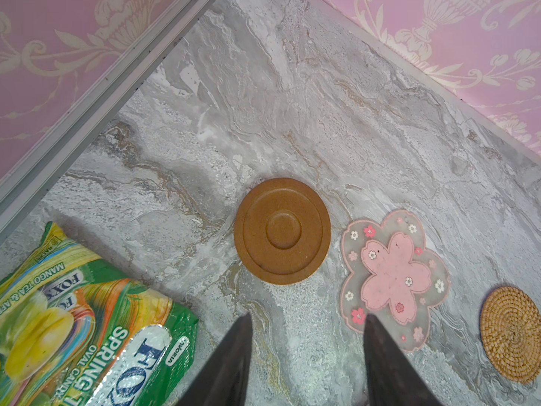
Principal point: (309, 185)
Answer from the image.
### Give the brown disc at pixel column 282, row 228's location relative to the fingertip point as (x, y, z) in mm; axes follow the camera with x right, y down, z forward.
(-29, -4, 189)

